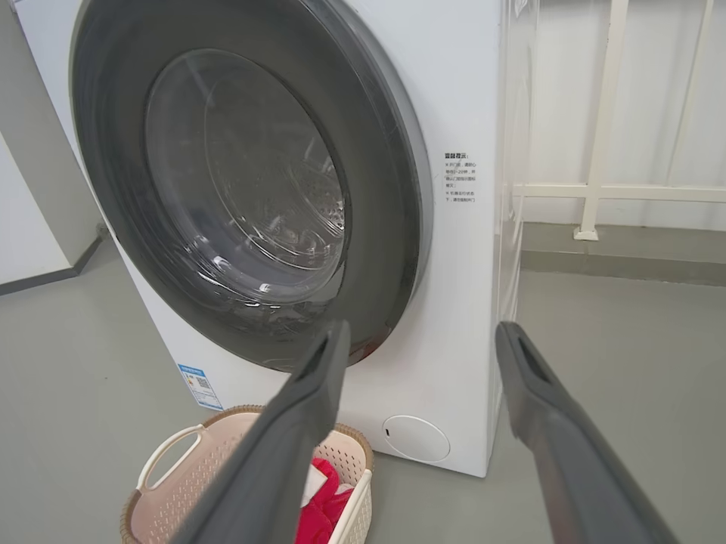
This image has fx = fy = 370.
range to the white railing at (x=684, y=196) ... 39.6 inches.
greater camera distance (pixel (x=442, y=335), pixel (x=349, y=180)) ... Pixel (x=442, y=335).
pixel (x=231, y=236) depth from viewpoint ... 23.5 inches.
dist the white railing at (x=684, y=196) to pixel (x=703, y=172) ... 3.2 inches.
